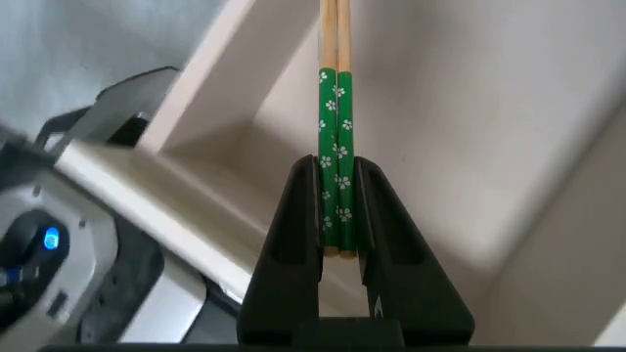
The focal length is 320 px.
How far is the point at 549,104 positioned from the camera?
34.0 centimetres

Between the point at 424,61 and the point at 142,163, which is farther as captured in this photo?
the point at 424,61

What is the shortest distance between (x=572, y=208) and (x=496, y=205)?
0.075 m

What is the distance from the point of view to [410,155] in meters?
0.372

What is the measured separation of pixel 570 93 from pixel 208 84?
0.360 meters

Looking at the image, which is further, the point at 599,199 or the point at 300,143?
the point at 300,143

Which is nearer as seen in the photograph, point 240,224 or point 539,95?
point 240,224

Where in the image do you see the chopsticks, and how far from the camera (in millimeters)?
(334,108), 165 millimeters

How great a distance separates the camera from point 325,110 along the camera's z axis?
16.4cm

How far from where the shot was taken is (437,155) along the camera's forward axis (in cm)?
36.9

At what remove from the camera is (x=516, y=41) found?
341 mm

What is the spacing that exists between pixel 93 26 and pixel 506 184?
0.935 m

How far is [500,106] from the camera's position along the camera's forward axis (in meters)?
0.354

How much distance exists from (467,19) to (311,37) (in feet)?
0.555

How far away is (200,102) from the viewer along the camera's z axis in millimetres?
277

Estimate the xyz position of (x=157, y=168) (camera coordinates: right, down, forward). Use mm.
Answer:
(-124, -6, 258)

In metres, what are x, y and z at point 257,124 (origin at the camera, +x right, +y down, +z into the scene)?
(-0.066, -0.061, 0.385)

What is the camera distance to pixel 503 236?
13.99 inches
